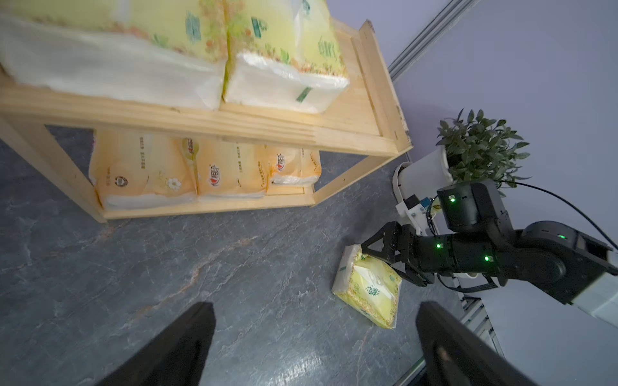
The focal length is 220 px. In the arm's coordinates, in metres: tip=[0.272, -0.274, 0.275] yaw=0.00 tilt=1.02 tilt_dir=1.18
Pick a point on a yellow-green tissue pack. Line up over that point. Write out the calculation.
Yellow-green tissue pack: pixel (368, 283)
Where the gripper would land: (213, 304)
Offset right in the image ≈ 0.247 m
Offset up in the image ≈ 0.029 m
Image right, in the arm's axes = (cos(yaw), sin(yaw)) = (cos(0.00), sin(0.00)) = (1.000, 0.000)
Image up, in the arm's axes = (-sin(yaw), cos(yaw)) = (0.000, 1.000)
Move = offset right · image right + offset up · image up = 0.247 · (1.000, 0.000) + 0.029 · (0.000, 1.000) = (0.247, 0.029) m
Goal = tip + move = (0.272, -0.274) + (0.247, 0.029) = (0.519, -0.245) m
Distance to move = √(0.247² + 0.029²) = 0.249 m
Lined up before moving (within 0.02 m)? 0.249 ≥ 0.02, so no
